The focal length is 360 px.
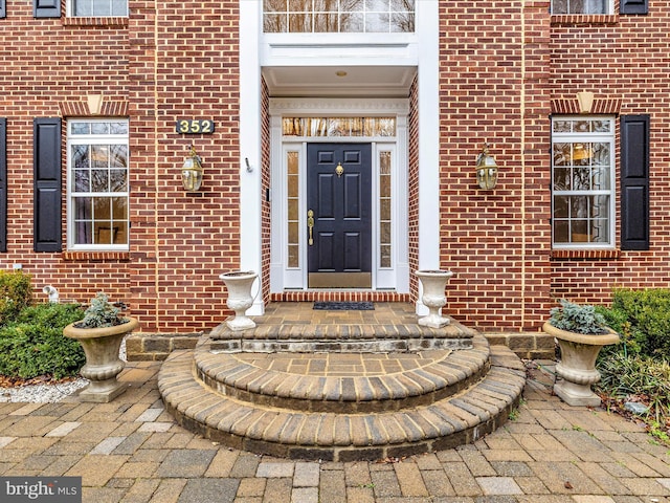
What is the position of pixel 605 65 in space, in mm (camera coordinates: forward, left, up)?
(4516, -3356, 2305)

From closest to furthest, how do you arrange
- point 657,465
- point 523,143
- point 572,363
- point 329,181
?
point 657,465, point 572,363, point 523,143, point 329,181

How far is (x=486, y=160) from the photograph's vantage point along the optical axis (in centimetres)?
386

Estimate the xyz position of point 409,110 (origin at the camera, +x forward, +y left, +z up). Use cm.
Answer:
(478, -98, 185)

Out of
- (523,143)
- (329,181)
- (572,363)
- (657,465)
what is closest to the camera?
(657,465)

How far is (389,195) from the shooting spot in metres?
5.04

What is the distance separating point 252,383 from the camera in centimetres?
271

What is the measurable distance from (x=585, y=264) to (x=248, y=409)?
171 inches

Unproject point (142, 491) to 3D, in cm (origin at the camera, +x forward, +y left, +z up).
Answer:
(203, 107, -134)

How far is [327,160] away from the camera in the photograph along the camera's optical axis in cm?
504

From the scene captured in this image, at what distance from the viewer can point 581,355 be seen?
305 centimetres

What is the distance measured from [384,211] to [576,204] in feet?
8.14

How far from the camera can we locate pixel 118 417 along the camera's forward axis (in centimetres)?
284

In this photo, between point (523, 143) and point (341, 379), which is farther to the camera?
point (523, 143)

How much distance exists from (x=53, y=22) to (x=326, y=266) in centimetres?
467

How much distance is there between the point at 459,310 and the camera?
406 centimetres

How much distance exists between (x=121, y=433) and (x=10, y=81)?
190 inches

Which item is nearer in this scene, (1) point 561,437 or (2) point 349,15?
(1) point 561,437

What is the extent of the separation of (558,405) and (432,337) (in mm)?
1120

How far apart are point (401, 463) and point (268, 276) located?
9.67ft

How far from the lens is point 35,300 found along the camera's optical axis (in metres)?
4.70

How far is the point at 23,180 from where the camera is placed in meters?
4.75

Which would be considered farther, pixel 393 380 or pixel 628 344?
pixel 628 344
